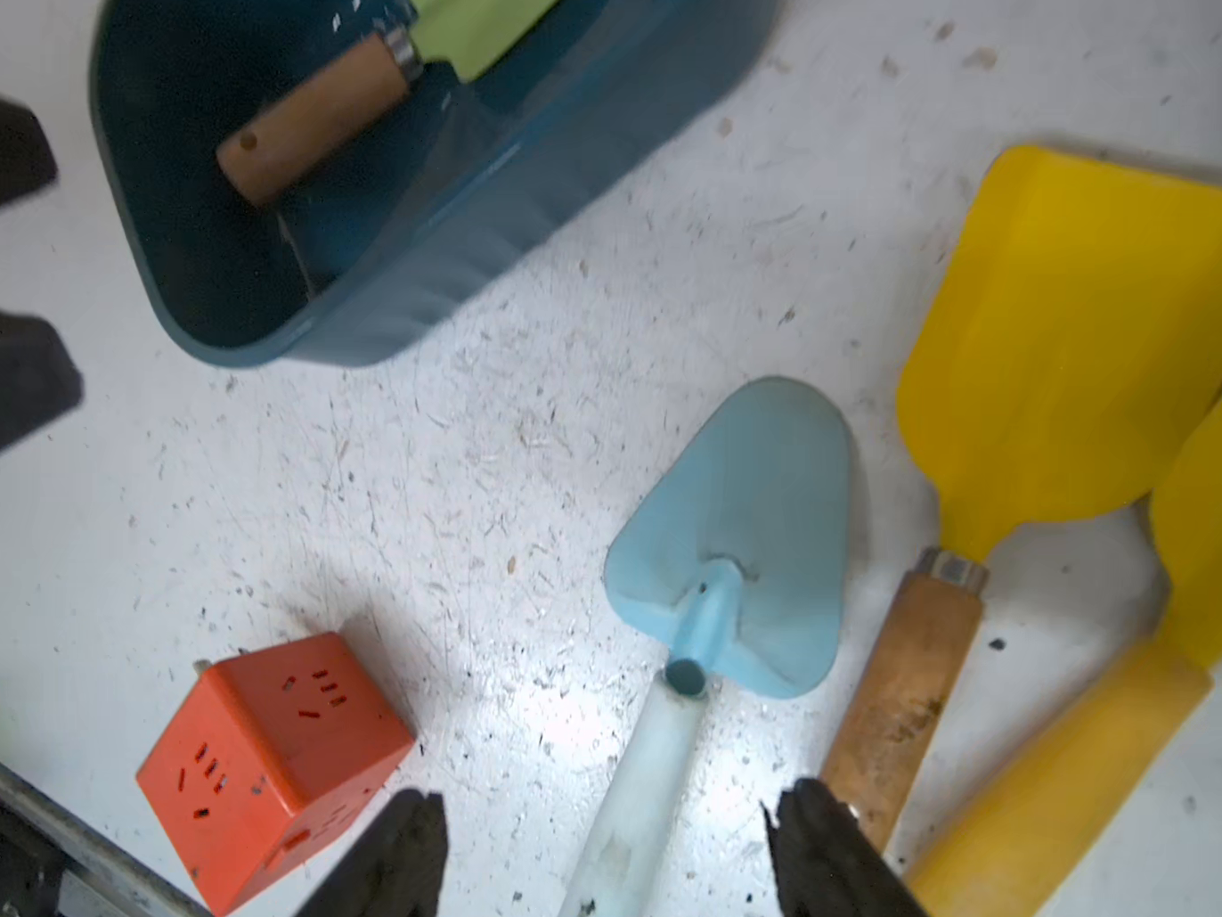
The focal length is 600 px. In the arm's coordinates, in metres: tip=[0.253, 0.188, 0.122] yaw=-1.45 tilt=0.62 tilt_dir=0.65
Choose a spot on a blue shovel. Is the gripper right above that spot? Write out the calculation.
Blue shovel: at (730, 525)
Going straight down, the gripper lands at: (700, 681)
Gap right in the image ≈ 0.008 m
Gap up in the image ≈ 0.043 m
Image right, in the arm's axes = (cos(yaw), sin(yaw)) = (cos(-1.45), sin(-1.45)) = (0.121, -0.993)
Image up, in the arm's axes = (-sin(yaw), cos(yaw)) = (0.993, 0.121)
Move = gap right * image right + gap up * image up = 0.008 * (0.121, -0.993) + 0.043 * (0.993, 0.121) = (0.044, -0.003) m
Target = tip + move = (0.253, 0.188) + (0.044, -0.003) = (0.297, 0.185) m
Length of the move = sqrt(0.044^2 + (-0.003)^2) = 0.044 m
Lined up (within 0.02 m)? 0.044 >= 0.02, so no
